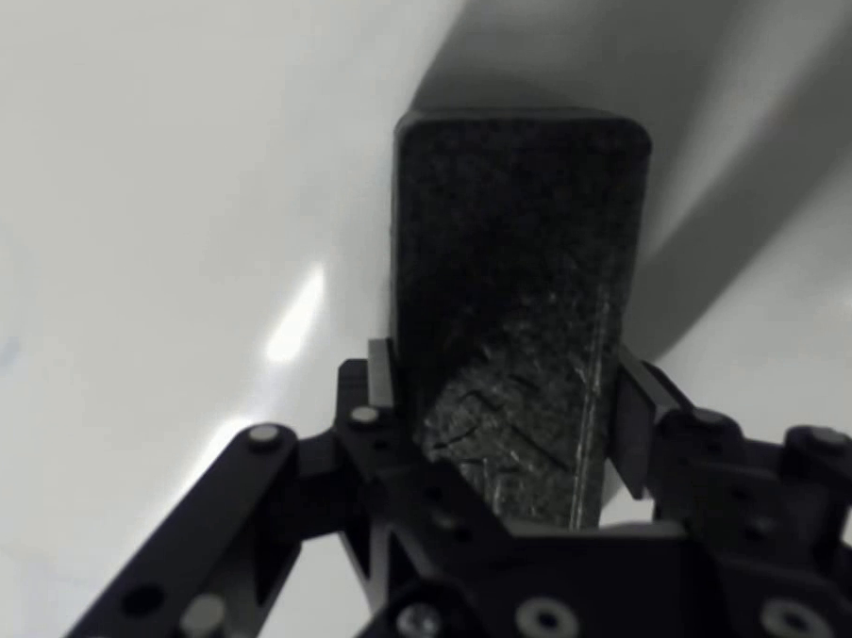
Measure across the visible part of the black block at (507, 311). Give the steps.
Actual size ≈ 5.1 cm
Endpoints: (392, 296), (621, 326)
Size in the image = √((621 − 392)² + (326 − 296)²) = 231 px
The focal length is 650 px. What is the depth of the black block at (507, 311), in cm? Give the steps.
Distance = focal length × actual size ÷ size in the image = 650 × 5.1 ÷ 231 = 14.4 cm
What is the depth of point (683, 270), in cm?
17.3
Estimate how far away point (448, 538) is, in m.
0.087
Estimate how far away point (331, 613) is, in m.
0.217
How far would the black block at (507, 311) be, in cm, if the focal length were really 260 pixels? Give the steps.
Distance = focal length × actual size ÷ size in the image = 260 × 5.1 ÷ 231 = 5.7 cm
